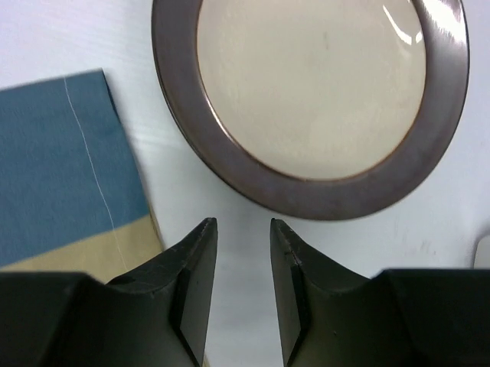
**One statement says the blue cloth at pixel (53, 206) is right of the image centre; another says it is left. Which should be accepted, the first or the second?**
The second

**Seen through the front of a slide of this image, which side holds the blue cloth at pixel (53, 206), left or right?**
Left

